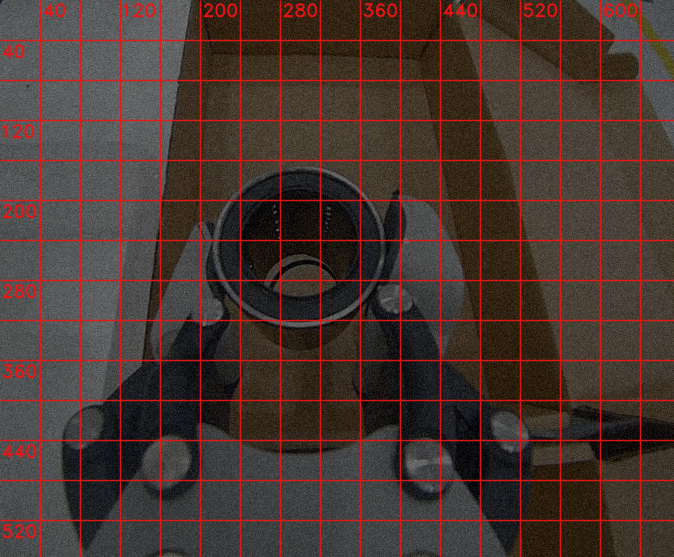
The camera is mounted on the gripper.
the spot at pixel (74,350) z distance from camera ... 9 inches
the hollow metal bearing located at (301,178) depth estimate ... 4 inches
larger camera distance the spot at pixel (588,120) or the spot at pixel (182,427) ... the spot at pixel (588,120)
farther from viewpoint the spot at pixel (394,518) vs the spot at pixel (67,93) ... the spot at pixel (67,93)
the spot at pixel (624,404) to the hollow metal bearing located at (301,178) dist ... 8 inches
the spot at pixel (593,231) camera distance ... 10 inches
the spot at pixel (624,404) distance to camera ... 8 inches
